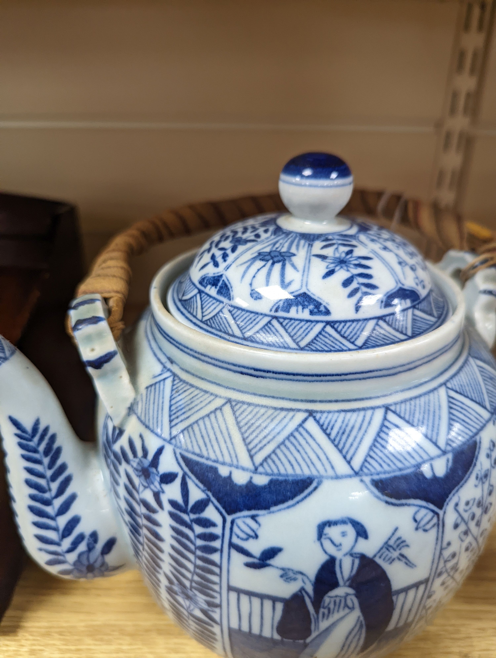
### Quick one: is the porcelain handle lug at 101,355 under 0.028m wide? Return a boolean.
true

### What's the end-to-end length of the porcelain handle lug at 101,355?
approx. 0.040m

### How wide is the porcelain teapot lid where the fingers would close on it?
approx. 0.083m

### Depth check: which is nearer the camera, the porcelain handle lug at 101,355 or the woven cane handle wrapping?
the porcelain handle lug

### Say the depth of the porcelain teapot lid.
approx. 0.241m

